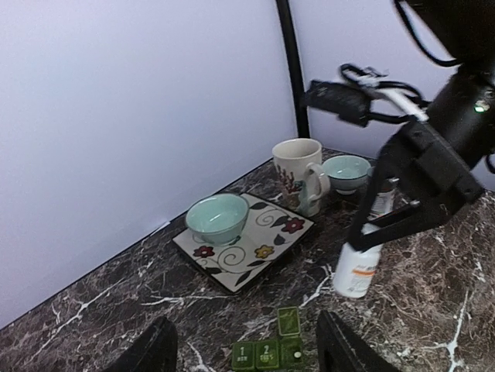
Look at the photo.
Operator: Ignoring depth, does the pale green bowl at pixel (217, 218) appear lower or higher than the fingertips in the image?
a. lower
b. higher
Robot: b
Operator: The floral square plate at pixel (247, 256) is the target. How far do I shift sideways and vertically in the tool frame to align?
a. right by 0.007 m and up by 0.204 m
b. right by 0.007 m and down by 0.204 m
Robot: b
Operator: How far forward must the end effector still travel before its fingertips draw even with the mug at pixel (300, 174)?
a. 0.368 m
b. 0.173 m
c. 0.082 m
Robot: a
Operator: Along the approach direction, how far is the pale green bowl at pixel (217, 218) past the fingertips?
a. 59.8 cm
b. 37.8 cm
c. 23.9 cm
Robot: b
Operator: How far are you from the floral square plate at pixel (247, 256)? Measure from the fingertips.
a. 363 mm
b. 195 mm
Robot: a
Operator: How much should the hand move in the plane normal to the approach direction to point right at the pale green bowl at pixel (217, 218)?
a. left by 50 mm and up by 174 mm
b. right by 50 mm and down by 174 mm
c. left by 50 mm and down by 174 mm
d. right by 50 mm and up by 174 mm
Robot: c
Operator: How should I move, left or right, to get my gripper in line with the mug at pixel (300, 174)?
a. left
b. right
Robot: b
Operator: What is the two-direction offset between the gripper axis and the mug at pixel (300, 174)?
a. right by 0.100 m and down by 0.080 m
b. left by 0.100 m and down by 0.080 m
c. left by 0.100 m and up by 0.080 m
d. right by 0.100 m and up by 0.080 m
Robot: a
